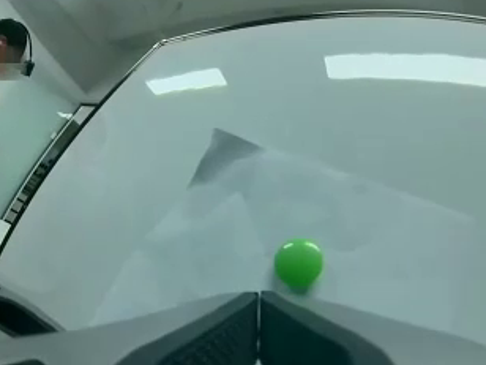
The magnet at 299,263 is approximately 30 mm in width.
